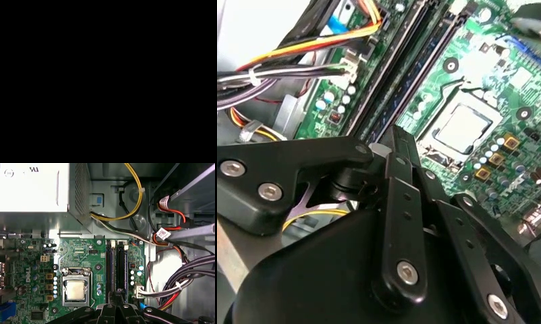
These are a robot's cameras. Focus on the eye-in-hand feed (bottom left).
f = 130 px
Prompt: How far away does the silver processor socket located at <75, 290> sit from the point where this was shot?
A. 5.7 inches
B. 13.6 inches
C. 8.8 inches
D. 21.0 inches
Response: C. 8.8 inches

Prompt: So how far away from us is the spot at <170, 256> in this picture?
A. 40.3 inches
B. 9.8 inches
C. 19.8 inches
Response: B. 9.8 inches

Prompt: What's the length of the vector from the spot at <183, 265> to the silver processor socket located at <75, 290>?
A. 6.8 inches
B. 3.5 inches
Response: A. 6.8 inches

Prompt: Seen from the camera, which is farther off, the spot at <125, 170> or the spot at <145, 193>?
A. the spot at <145, 193>
B. the spot at <125, 170>
Response: A. the spot at <145, 193>

Prompt: What's the camera depth reading for the spot at <183, 265>?
A. 14.6 inches
B. 7.5 inches
C. 3.8 inches
Response: B. 7.5 inches

Prompt: Range to the spot at <153, 277>?
A. 4.5 inches
B. 9.7 inches
Response: B. 9.7 inches

Prompt: Range to the spot at <149, 202>?
A. 3.0 inches
B. 6.3 inches
C. 9.3 inches
D. 4.3 inches
Response: C. 9.3 inches

